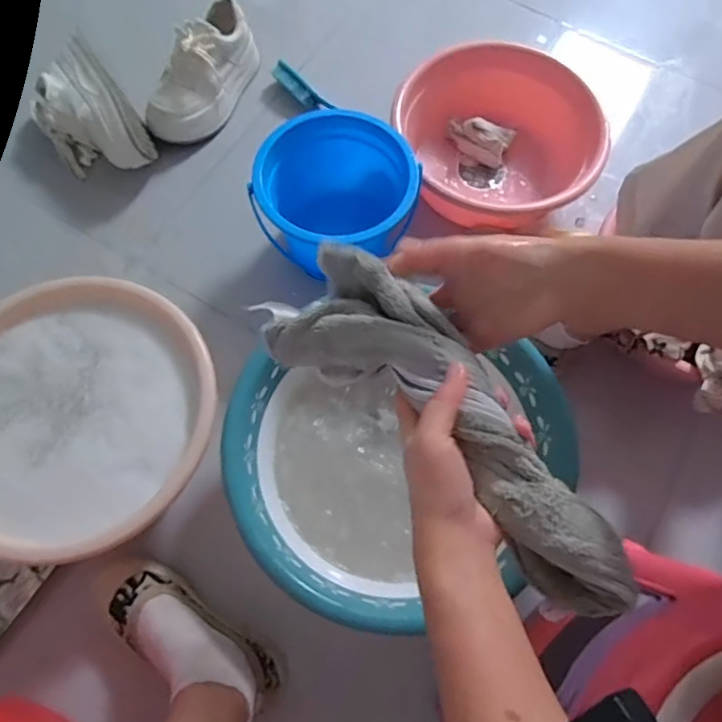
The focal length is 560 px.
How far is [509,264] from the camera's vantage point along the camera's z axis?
356 millimetres

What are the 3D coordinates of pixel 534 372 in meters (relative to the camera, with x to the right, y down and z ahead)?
(0.195, 0.013, 0.630)

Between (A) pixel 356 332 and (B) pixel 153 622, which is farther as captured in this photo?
(B) pixel 153 622

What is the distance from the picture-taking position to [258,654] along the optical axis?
23.57 inches

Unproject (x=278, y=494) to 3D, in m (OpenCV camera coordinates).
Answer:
(-0.097, 0.157, 0.658)

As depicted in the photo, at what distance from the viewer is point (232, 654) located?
1.898 feet

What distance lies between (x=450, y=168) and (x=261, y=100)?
1.094ft

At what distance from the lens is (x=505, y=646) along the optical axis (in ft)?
0.946

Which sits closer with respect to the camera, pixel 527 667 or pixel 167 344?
pixel 527 667

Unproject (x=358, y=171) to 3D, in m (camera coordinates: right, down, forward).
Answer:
(-0.004, -0.269, 0.793)

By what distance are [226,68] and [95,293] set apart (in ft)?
1.406

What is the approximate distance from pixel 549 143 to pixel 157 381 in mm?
690

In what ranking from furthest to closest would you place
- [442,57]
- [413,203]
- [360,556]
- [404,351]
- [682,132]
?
[682,132]
[442,57]
[413,203]
[360,556]
[404,351]

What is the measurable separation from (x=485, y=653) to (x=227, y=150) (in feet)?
2.714

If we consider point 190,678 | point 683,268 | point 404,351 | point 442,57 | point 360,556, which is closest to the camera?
point 683,268

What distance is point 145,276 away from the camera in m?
0.813

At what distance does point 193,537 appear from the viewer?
692mm

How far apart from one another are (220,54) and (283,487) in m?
0.655

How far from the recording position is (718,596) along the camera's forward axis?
0.452 meters

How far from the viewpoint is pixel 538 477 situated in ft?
1.118

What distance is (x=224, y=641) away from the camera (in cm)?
58.7

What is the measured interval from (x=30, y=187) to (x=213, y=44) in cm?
35.1
